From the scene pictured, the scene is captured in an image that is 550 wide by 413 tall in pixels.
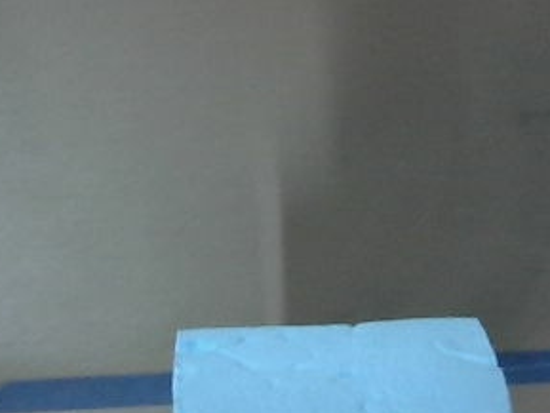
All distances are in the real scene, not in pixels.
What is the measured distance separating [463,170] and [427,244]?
2.1cm

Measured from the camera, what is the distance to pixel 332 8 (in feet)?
0.666

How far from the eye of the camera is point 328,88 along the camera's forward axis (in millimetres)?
209

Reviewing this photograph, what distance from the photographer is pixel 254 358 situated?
17.3 centimetres

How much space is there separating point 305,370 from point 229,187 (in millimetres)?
62

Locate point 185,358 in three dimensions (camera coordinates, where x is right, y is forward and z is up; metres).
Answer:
(-0.017, 0.172, -0.029)

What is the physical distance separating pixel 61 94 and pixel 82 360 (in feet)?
0.232

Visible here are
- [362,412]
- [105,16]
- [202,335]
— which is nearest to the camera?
[362,412]

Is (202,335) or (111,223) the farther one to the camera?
(111,223)

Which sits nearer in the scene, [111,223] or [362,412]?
[362,412]

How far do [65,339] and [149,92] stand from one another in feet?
0.229

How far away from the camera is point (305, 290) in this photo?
0.743 feet

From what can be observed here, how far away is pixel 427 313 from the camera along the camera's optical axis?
0.751 ft

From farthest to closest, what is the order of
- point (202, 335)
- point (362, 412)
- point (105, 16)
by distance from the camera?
point (105, 16), point (202, 335), point (362, 412)

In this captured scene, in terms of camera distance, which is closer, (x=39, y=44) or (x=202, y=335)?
(x=202, y=335)

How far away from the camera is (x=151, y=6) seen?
0.666 feet

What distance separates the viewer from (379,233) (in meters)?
0.221

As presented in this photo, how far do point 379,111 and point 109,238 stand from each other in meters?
0.074

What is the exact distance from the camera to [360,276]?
0.739 feet

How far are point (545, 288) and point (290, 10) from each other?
0.314ft

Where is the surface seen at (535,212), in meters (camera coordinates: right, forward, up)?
(0.065, 0.220, -0.001)

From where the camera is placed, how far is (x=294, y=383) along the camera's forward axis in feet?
0.542

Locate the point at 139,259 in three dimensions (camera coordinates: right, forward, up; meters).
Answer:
(-0.034, 0.224, -0.013)
